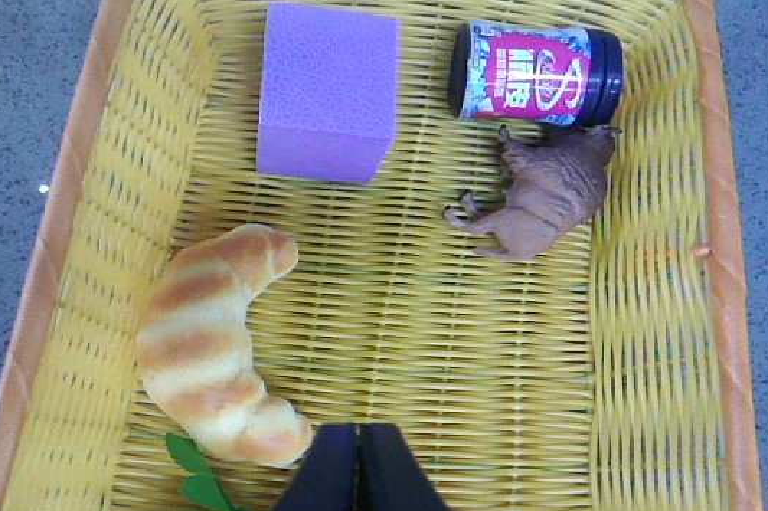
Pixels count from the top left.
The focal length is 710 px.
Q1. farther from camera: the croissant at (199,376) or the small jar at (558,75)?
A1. small jar

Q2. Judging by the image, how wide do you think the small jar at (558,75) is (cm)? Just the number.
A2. 4.4

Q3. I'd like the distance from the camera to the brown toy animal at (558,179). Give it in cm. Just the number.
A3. 34.8

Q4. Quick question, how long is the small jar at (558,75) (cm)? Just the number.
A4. 8.5

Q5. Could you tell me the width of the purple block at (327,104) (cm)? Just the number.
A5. 5.9

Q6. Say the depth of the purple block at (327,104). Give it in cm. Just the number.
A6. 31.4

